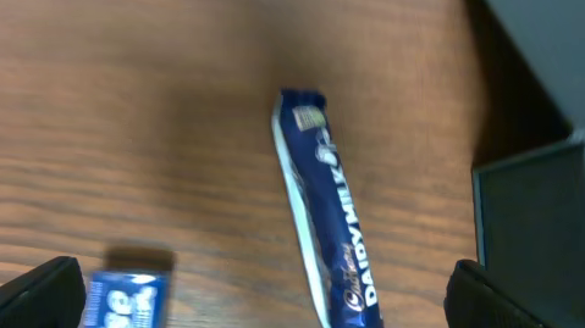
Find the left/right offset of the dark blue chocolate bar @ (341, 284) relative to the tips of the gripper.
From here, 0.04 metres right.
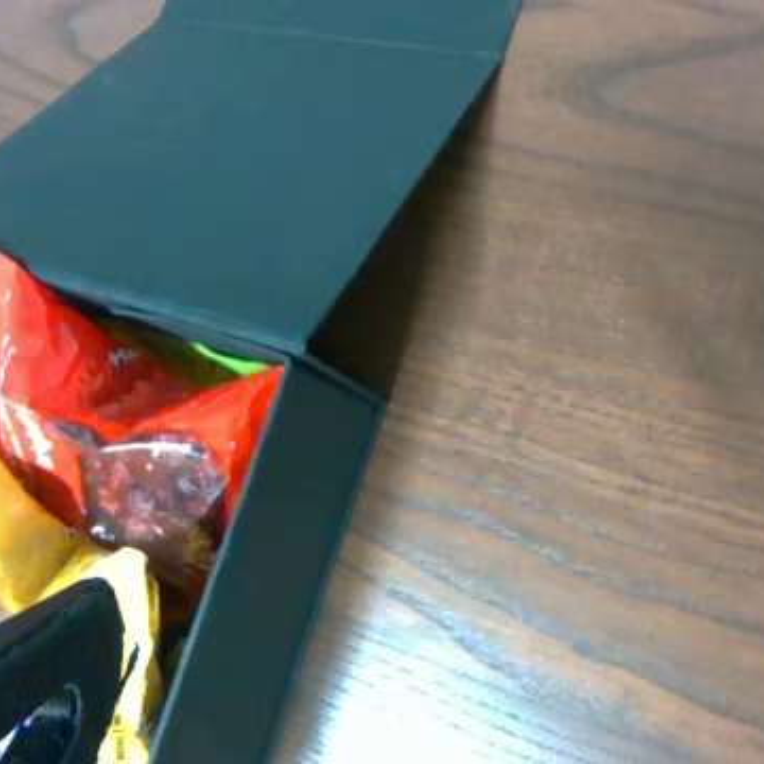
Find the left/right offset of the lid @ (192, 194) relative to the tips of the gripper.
From here, 0.10 metres left.
